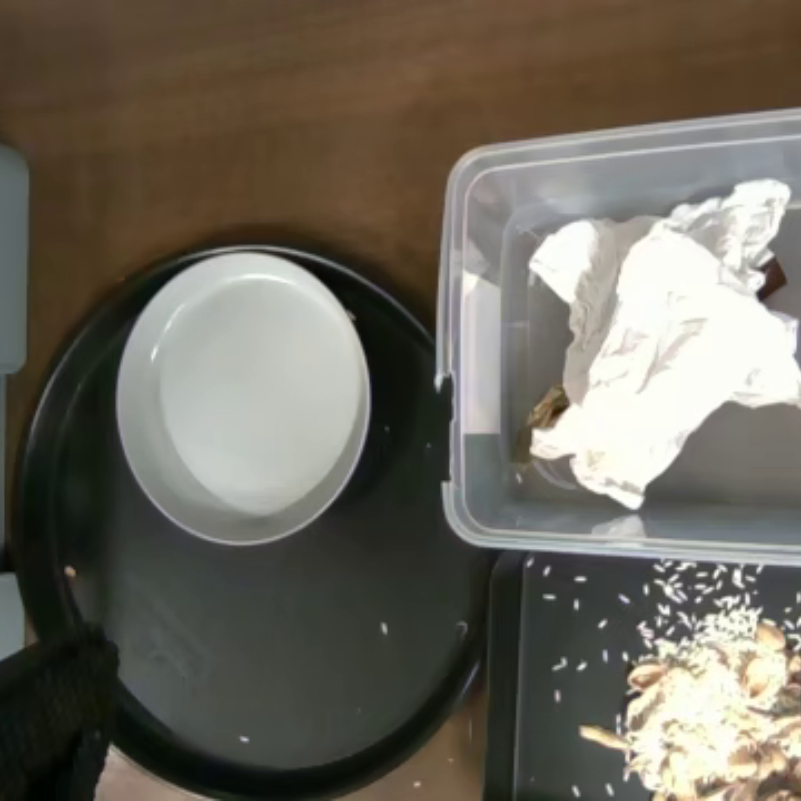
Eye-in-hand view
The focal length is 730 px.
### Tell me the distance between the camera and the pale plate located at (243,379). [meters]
About 0.484 m.

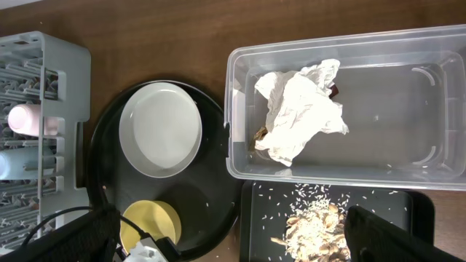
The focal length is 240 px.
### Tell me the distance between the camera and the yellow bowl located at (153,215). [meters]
About 0.473 m.

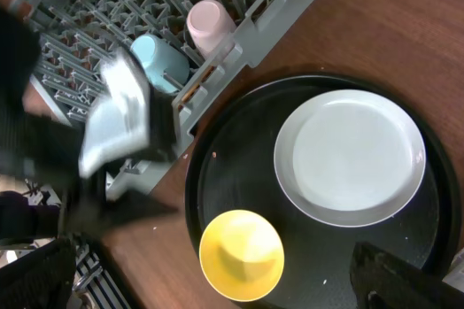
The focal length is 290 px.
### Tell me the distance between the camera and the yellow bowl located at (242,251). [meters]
About 0.433 m.

